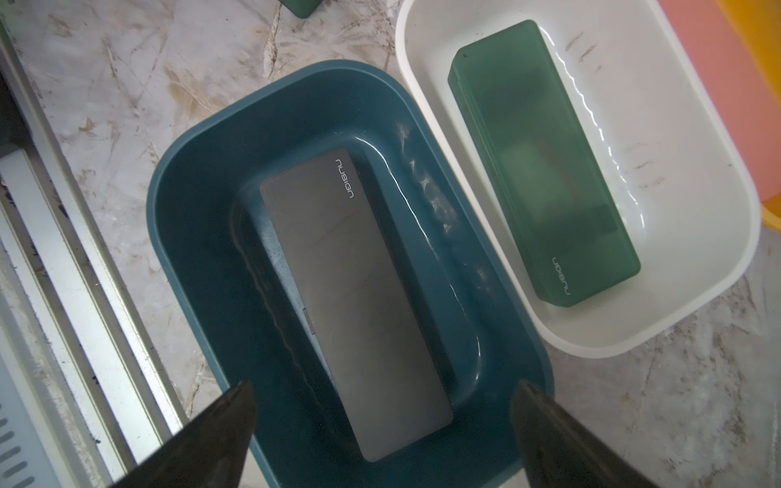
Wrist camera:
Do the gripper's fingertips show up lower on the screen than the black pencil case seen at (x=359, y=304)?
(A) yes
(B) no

A

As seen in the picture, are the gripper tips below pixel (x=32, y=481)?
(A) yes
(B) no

B

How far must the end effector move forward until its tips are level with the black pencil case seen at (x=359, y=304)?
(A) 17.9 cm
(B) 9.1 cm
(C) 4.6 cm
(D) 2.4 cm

B

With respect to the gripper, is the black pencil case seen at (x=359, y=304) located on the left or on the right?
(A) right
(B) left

B

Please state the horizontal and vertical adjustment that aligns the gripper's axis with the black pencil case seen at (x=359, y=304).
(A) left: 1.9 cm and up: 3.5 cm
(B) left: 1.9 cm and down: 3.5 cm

B

